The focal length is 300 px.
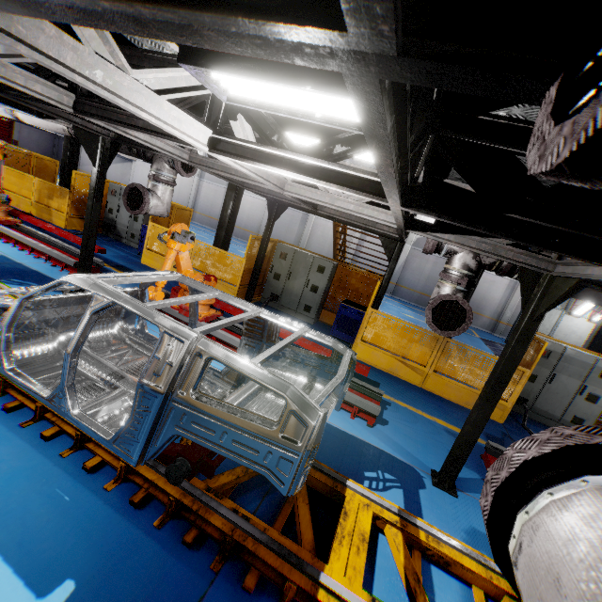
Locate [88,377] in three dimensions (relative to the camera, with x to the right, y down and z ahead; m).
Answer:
(-2.73, 0.98, 3.87)

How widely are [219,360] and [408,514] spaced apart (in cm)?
305

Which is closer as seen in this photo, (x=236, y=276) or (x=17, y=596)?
(x=17, y=596)

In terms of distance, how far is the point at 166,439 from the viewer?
256 centimetres

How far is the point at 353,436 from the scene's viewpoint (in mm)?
5035

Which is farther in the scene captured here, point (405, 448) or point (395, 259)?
point (395, 259)

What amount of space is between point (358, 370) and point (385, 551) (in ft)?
11.0

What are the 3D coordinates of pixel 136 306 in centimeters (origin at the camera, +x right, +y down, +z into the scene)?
(-152, 5, 279)

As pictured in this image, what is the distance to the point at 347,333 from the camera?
30.0ft

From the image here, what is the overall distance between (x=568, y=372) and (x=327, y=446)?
745 centimetres

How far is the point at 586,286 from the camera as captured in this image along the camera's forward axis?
3771 mm

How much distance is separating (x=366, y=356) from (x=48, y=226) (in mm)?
10196

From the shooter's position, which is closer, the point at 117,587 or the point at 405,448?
the point at 117,587

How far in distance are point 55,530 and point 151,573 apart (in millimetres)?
896

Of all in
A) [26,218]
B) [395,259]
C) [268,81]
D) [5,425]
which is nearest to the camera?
[268,81]

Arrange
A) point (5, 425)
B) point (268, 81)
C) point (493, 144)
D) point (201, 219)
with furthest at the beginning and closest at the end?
point (201, 219)
point (5, 425)
point (493, 144)
point (268, 81)

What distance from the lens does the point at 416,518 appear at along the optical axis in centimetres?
350

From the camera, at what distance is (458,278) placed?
433 cm

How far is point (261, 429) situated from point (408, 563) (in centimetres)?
234

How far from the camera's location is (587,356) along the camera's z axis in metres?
7.76

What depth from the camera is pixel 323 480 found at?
144 inches

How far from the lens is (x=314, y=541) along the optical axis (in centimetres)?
314

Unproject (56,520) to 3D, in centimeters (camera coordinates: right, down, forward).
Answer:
(-210, 189, 259)
